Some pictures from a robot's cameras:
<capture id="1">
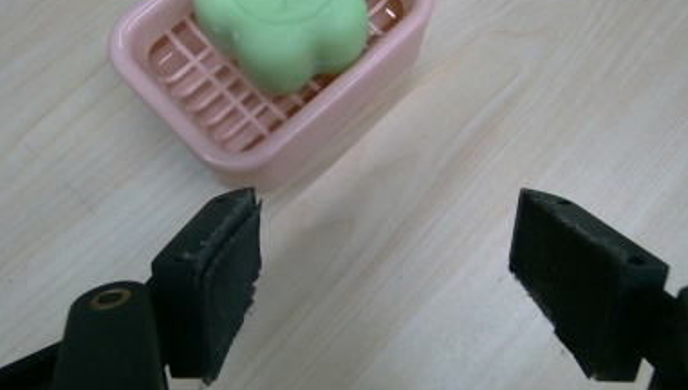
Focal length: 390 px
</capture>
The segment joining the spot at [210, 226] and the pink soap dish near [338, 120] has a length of 4.0 inches.
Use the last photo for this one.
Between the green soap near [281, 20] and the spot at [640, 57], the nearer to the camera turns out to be the green soap near [281, 20].
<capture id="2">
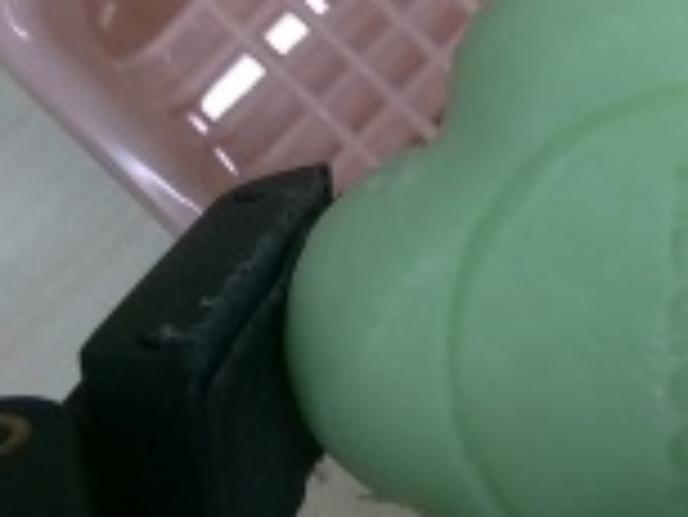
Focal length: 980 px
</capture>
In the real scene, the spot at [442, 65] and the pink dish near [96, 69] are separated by 2.1 inches, point to point.
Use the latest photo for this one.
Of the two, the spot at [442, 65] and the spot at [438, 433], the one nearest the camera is the spot at [438, 433].
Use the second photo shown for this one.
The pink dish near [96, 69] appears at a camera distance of 6.2 inches.
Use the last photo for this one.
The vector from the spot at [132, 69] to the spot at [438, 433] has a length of 4.3 inches.
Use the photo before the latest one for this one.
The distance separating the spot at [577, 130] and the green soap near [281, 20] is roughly 5.9 inches.
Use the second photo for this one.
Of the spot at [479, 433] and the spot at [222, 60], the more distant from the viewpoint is the spot at [222, 60].
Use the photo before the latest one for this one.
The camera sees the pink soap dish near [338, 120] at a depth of 6.7 inches.
